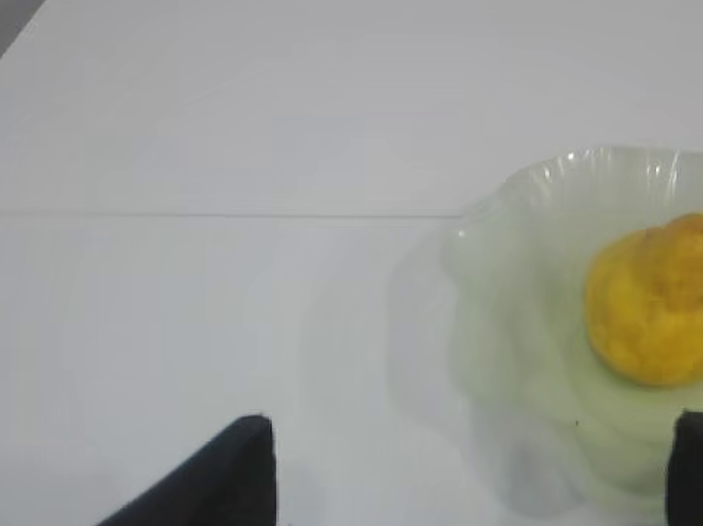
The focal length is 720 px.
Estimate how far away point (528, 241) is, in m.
0.366
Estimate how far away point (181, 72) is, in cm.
50.5
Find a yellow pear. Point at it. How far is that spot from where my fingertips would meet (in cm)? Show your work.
Where the fingertips would meet: pixel (472, 464), depth ~ 12.0 cm
Yellow pear: pixel (664, 301), depth ~ 30.5 cm
Forward = object depth - fingertip depth = 30.5 - 12.0 = 18.5 cm
Right of the fingertips ~ 8.5 cm
Down from the fingertips ~ -2.1 cm
Total distance = sqrt(forward**2 + right**2 + down**2) = sqrt(18.5**2 + 8.5**2 + (-2.1)**2) = 20.5 cm
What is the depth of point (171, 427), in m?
0.312
